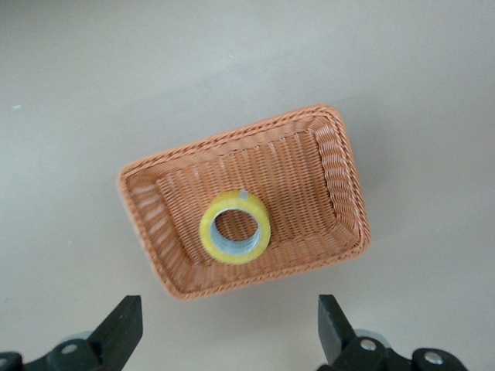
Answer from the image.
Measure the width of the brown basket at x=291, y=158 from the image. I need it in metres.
0.344 m
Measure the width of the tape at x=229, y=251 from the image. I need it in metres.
0.111 m
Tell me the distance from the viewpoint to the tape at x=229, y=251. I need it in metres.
0.493 m
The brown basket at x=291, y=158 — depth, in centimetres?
49.2 cm
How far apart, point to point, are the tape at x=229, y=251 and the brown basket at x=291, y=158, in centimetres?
18.3 cm
